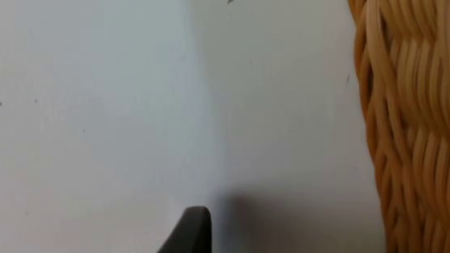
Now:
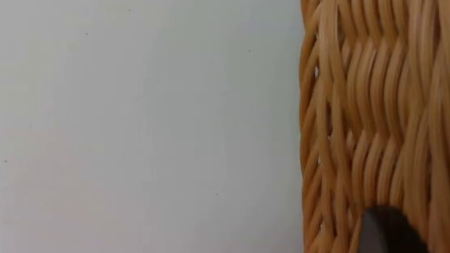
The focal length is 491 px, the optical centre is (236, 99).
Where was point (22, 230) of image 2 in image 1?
out of view
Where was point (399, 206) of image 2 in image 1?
moved
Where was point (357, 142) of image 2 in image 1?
moved
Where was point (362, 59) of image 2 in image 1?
moved
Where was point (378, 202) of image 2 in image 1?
moved
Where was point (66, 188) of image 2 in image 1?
out of view
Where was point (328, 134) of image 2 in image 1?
moved
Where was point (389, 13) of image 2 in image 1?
moved
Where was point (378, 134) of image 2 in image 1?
moved
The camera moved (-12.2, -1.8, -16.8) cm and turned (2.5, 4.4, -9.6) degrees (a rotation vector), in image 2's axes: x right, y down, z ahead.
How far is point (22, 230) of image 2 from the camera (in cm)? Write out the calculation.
Match in image 1: out of view, so can't triangulate
Depth ≈ 19.9 cm
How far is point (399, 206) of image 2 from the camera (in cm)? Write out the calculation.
Match in image 1: it moved, so can't triangulate
Depth ≈ 12.0 cm
